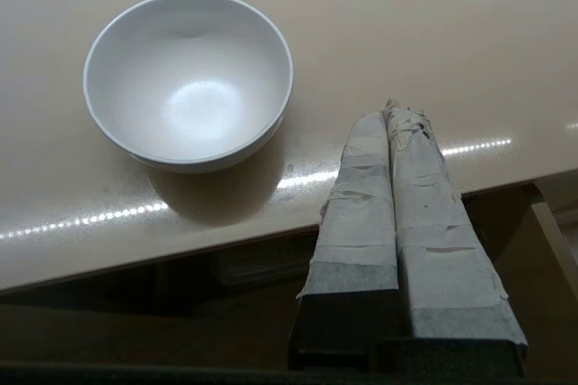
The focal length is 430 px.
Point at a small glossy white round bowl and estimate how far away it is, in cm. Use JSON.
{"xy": [190, 62], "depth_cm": 29.4}
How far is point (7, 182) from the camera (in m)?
0.27
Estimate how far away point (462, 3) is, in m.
0.39
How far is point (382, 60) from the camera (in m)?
0.35
